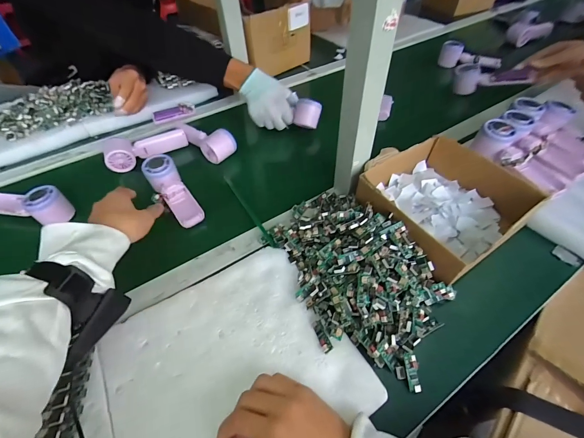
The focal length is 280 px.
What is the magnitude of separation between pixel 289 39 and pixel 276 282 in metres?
0.707

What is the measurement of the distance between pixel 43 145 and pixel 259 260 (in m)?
0.594

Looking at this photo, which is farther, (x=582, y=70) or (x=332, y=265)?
(x=582, y=70)

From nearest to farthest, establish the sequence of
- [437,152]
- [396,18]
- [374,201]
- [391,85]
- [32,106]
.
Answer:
[396,18] < [374,201] < [437,152] < [32,106] < [391,85]

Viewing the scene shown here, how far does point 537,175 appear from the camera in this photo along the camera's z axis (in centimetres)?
47.1

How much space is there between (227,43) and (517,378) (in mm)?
797

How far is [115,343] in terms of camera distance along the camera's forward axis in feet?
1.189

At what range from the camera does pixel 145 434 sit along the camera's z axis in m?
0.301

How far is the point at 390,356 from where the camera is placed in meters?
0.337

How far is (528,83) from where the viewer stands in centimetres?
66.9

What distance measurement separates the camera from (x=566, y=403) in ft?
1.139

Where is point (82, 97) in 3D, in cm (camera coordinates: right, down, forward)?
(-50.4, -29.2, 68.3)

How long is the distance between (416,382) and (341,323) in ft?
0.340

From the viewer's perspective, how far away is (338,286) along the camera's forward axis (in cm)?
37.7

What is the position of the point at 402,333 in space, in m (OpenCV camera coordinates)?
(0.136, 0.140, 0.348)

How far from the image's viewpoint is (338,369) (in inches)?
13.06

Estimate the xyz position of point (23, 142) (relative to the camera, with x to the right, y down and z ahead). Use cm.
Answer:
(-59.4, -16.9, 63.0)

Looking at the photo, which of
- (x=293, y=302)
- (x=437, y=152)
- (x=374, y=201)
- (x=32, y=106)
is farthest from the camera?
(x=32, y=106)

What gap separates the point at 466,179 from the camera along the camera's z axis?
19.74 inches

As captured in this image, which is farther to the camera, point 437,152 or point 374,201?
point 437,152

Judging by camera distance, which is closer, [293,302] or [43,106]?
[293,302]

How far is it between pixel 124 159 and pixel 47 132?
0.230m

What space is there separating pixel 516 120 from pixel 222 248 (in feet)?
1.825
